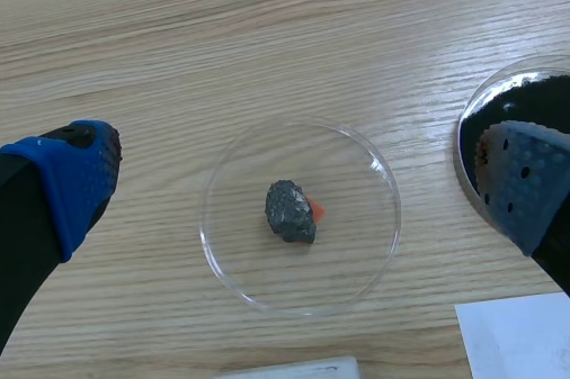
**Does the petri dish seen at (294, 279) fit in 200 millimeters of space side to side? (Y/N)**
Y

